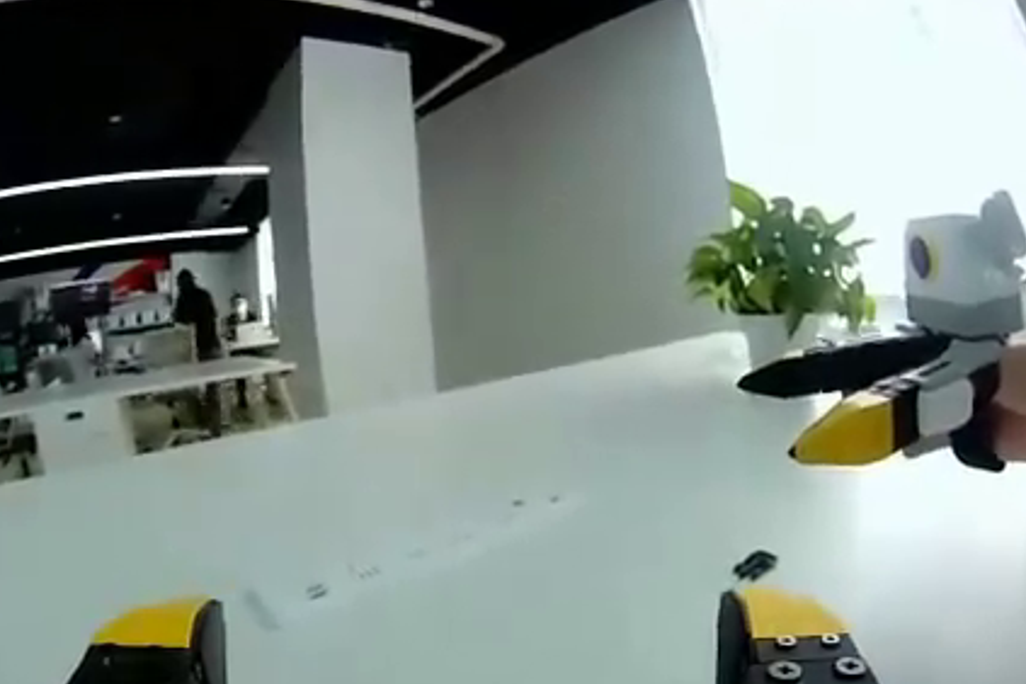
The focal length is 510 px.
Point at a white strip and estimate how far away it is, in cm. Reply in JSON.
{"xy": [195, 234], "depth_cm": 479.0}
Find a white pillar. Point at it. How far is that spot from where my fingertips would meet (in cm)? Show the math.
Where the fingertips would meet: at (444, 554), depth ≈ 12.4 cm
White pillar: at (333, 137), depth ≈ 259.8 cm
Forward = object depth - fingertip depth = 259.8 - 12.4 = 247.4 cm
Right of the fingertips ≈ -67.0 cm
Down from the fingertips ≈ -127.9 cm
Total distance = √(forward² + right² + down²) = √(247.4² + (-67.0)² + (-127.9)²) = 286.5 cm
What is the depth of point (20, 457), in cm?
186.9
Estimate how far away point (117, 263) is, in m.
4.42
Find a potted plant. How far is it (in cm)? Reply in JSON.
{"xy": [777, 270], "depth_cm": 68.7}
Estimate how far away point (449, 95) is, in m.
3.38
